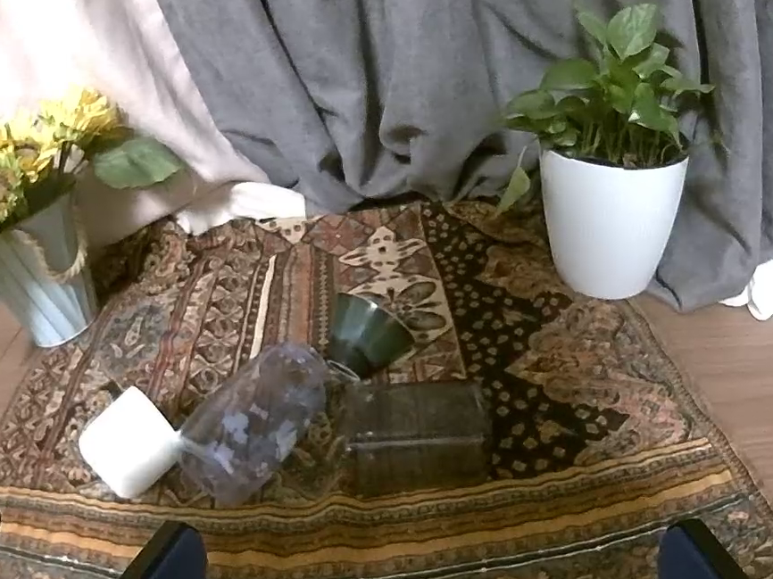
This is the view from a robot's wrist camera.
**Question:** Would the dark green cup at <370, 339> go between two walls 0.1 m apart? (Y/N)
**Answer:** Y

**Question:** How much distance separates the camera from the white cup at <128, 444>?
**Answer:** 35.1 cm

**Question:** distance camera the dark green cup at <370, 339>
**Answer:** 43.4 cm

